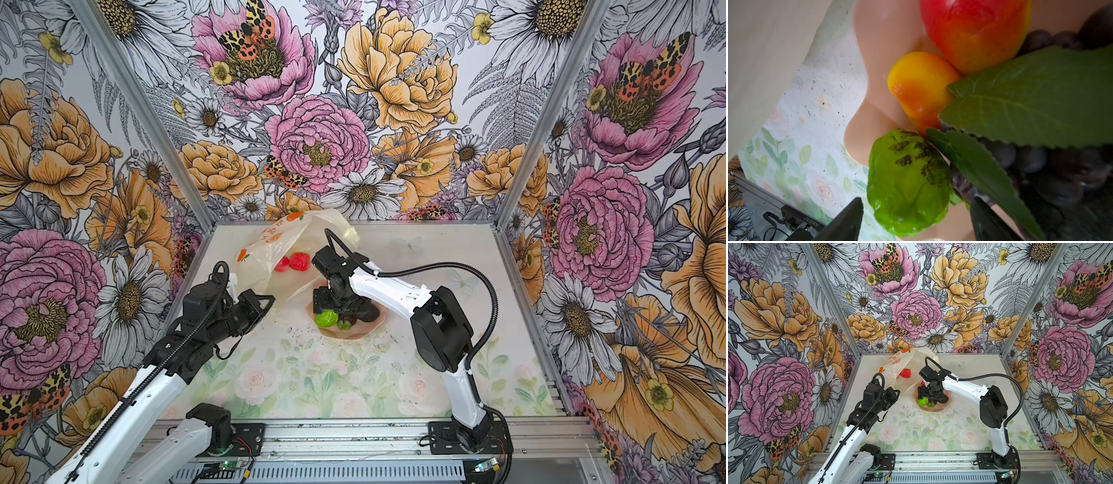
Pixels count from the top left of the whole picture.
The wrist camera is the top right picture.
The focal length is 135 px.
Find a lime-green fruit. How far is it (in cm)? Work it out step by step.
Position in the image: (909, 183)
Edges: (868, 202), (944, 160)
Size in pixels = sqrt((944 - 868)^2 + (202 - 160)^2) = 87 px
Real size: about 5.3 cm
Distance from the camera = focal length * real size / size in pixels = 135 * 5.3 / 87 = 8.2 cm
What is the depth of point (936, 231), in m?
0.141
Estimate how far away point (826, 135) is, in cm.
22.7
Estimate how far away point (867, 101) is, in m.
0.118
